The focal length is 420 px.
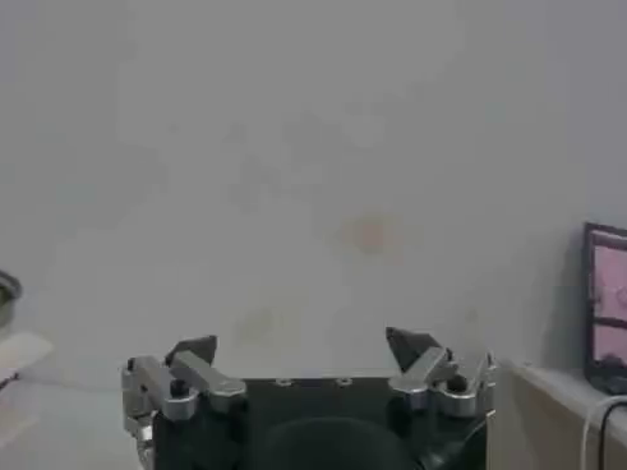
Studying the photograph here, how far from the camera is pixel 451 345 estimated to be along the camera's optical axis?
71.0cm

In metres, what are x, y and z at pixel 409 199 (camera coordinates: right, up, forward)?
(0.152, 0.056, 0.683)

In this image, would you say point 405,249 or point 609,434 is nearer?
point 609,434

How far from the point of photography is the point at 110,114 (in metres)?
0.607

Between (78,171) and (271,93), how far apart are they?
0.317m

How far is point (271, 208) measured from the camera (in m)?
0.650

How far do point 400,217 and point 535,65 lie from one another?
337 millimetres

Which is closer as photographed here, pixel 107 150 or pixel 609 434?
pixel 609 434

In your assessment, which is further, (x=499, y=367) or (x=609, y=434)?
(x=499, y=367)

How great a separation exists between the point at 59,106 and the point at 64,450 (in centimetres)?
47.4

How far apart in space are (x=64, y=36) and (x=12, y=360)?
1.690 ft

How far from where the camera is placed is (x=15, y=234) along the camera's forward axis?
0.608m

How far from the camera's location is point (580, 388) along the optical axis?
63.3 centimetres

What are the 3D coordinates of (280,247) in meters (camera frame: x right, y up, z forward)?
(-0.054, -0.019, 0.656)

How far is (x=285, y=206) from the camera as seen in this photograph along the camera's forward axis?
653 mm

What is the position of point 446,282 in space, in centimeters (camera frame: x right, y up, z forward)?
(21.7, -7.9, 70.1)

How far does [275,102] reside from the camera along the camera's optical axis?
642 millimetres

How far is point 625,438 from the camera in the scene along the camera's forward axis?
1.624 feet

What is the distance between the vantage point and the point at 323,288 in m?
0.670

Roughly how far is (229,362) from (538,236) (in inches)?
21.77

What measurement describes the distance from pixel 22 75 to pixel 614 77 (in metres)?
0.948
